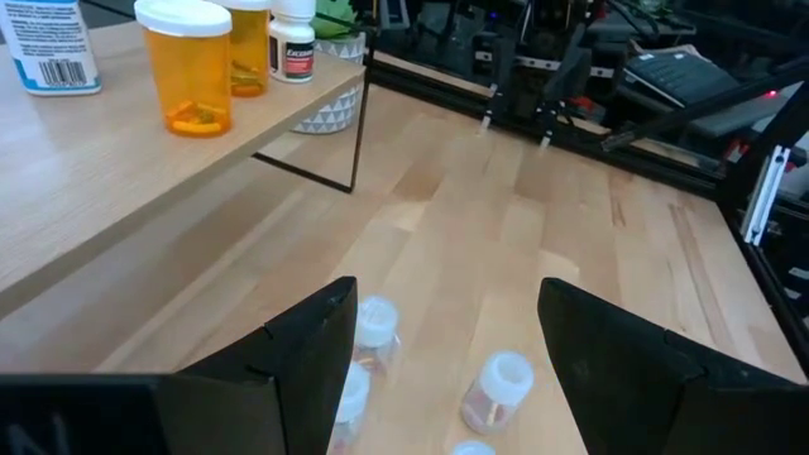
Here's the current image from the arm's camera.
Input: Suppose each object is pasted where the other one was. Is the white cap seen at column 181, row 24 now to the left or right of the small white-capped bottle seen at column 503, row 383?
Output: right
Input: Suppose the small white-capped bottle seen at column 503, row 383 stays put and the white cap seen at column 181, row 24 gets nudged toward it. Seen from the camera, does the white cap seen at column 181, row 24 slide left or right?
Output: right
